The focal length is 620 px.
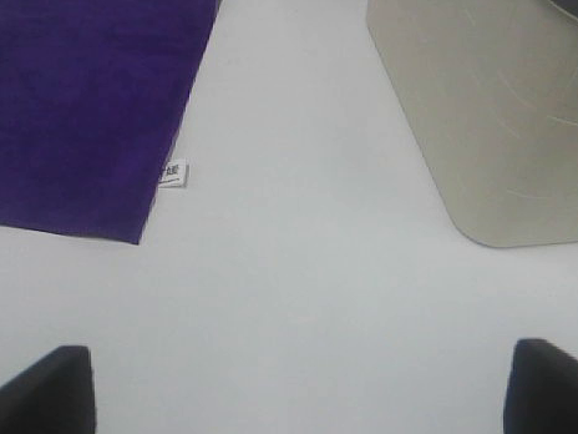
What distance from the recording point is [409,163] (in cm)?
49.5

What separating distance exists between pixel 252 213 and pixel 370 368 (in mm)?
143

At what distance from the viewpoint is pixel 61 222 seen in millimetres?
439

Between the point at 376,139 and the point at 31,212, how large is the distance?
0.268 m

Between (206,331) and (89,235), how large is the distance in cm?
11.1

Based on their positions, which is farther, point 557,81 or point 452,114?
point 452,114

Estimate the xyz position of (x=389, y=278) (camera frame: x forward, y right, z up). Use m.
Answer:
(0.427, 0.069, -0.042)

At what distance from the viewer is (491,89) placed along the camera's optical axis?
357 mm

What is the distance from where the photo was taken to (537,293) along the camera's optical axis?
0.428 metres

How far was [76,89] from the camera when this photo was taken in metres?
0.516

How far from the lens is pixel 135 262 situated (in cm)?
42.3

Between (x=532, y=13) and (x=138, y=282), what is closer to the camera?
(x=532, y=13)

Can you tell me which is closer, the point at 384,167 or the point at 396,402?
the point at 396,402

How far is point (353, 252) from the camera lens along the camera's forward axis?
0.438 meters

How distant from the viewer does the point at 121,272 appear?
0.418 metres

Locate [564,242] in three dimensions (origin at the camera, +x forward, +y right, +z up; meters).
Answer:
(0.455, 0.202, -0.019)

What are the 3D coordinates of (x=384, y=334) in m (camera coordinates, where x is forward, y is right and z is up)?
(0.399, 0.061, -0.076)

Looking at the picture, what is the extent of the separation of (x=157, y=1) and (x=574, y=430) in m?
0.578

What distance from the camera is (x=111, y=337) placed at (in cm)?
38.9

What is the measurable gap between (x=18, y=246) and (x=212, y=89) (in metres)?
0.204

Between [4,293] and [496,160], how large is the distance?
31.8 centimetres
